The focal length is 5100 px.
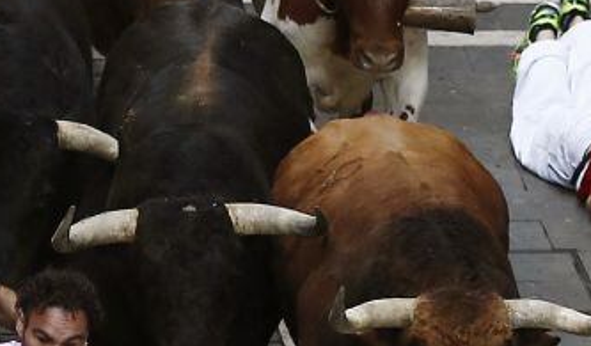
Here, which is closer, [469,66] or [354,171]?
[354,171]

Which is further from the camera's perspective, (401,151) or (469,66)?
(469,66)

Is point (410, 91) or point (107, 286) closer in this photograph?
point (107, 286)

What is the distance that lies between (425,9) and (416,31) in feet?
3.59

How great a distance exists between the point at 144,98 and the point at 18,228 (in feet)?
5.03

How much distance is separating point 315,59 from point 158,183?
16.5ft

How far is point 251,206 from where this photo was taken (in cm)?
2112

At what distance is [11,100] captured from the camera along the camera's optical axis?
2267 centimetres

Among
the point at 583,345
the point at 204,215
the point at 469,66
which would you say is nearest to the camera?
the point at 204,215

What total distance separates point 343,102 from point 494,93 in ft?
13.2

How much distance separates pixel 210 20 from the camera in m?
24.3

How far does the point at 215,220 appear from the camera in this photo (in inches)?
823

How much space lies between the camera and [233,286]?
21.0 metres

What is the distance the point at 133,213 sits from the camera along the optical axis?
21040mm

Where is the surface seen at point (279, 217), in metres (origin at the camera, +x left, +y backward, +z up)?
(0.07, -20.95, -0.18)

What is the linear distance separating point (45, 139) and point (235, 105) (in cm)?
118

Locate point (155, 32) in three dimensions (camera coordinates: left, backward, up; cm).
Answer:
(67, -2430, 67)

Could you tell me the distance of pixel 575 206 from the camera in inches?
1116

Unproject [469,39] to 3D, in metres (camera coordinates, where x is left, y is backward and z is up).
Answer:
(-1.10, -32.22, 0.84)

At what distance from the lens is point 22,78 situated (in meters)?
23.0

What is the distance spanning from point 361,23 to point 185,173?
3576 millimetres

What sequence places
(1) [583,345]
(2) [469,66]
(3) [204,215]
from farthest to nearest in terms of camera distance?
(2) [469,66]
(1) [583,345]
(3) [204,215]

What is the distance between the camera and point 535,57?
2995 centimetres
